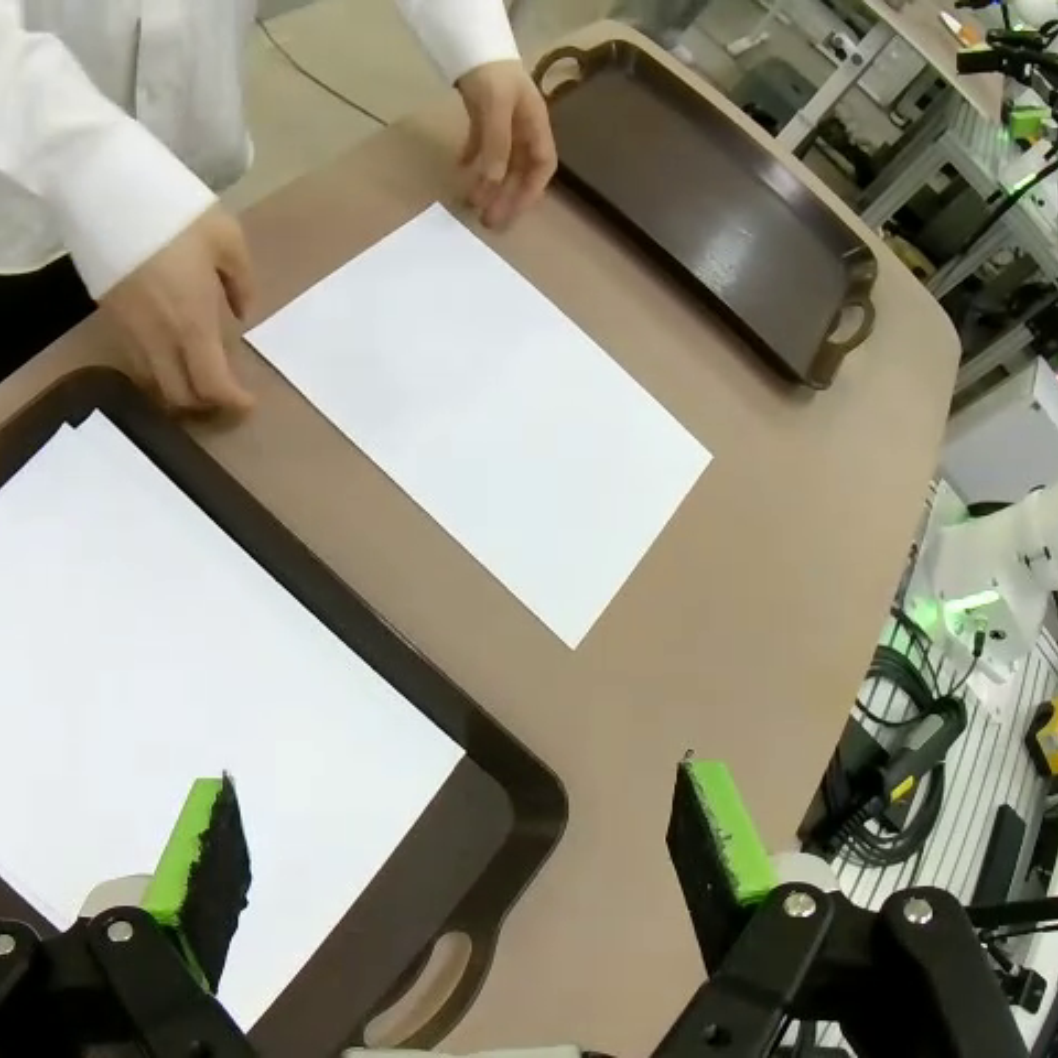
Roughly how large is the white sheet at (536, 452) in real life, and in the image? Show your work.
Physical size ≈ 29.6 cm
Edges: (342, 268), (643, 553)
Apparent size = √((643 - 342)² + (553 - 268)²) = 415 px
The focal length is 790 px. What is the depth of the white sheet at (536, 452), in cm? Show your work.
Depth = focal length × physical size / apparent size = 790 × 29.6 / 415 = 56.3 cm
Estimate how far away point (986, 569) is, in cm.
76.9
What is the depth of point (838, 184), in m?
2.492
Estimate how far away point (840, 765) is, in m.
0.685
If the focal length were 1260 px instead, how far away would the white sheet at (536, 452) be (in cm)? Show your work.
Depth = focal length × physical size / apparent size = 1260 × 29.6 / 415 = 89.9 cm
